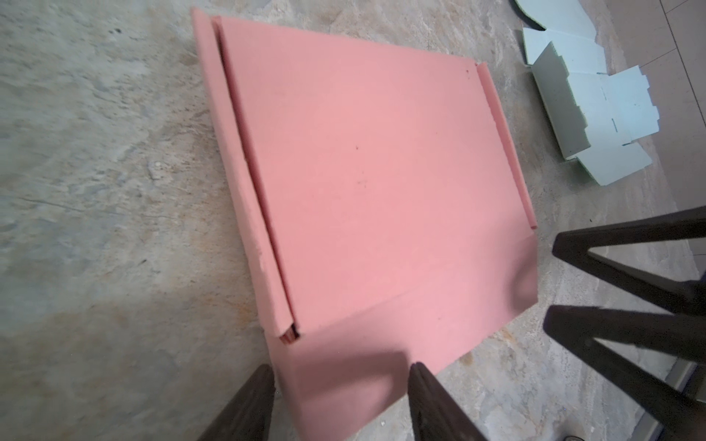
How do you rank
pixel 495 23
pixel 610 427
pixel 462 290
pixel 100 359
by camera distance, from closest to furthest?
pixel 100 359 < pixel 462 290 < pixel 610 427 < pixel 495 23

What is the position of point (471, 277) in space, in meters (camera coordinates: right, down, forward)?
(0.062, 0.019, 0.118)

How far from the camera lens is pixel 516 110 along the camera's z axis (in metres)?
0.241

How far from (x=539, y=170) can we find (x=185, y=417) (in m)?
0.316

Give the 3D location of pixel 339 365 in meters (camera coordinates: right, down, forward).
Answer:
(0.000, 0.041, 0.083)

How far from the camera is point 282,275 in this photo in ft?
0.254

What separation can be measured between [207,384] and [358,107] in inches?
4.79

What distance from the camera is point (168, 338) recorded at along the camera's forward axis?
9.6cm

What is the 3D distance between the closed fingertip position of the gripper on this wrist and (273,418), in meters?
0.039

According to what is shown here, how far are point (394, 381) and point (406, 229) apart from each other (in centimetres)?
5.5

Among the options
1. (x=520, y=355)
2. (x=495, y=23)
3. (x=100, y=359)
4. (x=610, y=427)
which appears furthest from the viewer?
(x=495, y=23)

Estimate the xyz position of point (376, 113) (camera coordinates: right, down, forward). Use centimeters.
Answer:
(1.5, -4.9, 10.7)

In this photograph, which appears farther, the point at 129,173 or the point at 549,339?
the point at 549,339

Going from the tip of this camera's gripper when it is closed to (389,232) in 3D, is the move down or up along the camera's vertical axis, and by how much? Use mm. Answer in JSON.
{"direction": "up", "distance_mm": 51}

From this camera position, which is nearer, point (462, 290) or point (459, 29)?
point (462, 290)

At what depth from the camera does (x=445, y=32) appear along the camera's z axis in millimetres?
212

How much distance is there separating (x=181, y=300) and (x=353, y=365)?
0.237 ft

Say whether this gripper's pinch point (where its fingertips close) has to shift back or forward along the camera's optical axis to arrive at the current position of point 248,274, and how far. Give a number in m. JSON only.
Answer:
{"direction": "forward", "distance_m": 0.018}

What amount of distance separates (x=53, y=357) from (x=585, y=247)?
245 millimetres

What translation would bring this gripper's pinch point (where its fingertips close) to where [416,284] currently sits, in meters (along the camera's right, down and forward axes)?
(0.031, -0.031, 0.006)

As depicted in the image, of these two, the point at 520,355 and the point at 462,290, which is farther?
the point at 520,355

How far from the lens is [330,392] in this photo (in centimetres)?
8.1

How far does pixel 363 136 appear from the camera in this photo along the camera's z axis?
102 millimetres

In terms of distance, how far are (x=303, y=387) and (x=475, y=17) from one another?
32.2cm

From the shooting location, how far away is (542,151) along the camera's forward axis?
250 mm

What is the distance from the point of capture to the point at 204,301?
0.337 ft

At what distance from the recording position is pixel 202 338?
0.100 metres
